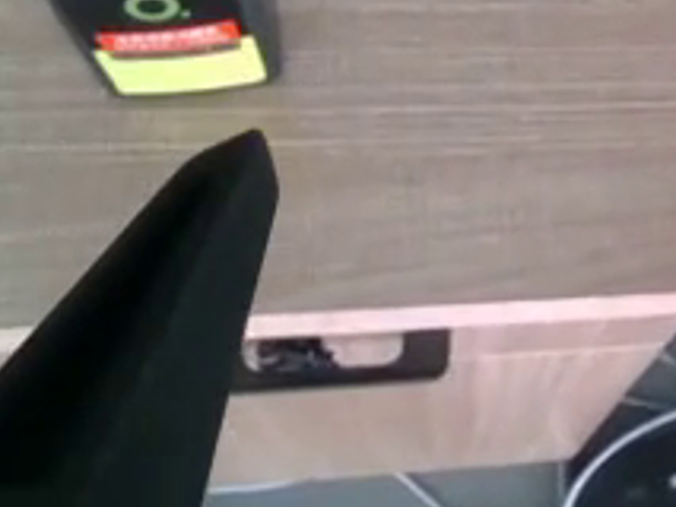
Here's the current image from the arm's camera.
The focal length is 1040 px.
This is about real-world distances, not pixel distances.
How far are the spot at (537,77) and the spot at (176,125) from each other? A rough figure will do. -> Approximately 5in.
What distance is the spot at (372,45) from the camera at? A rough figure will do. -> Approximately 16in.
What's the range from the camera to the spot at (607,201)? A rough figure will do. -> Approximately 15in.
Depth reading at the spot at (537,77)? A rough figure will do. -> Approximately 16in.
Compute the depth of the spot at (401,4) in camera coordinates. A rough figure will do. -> Approximately 16in.
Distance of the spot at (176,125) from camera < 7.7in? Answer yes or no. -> No.
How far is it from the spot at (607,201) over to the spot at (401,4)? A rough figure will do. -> Approximately 4in.
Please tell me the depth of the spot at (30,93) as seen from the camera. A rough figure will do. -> Approximately 16in.
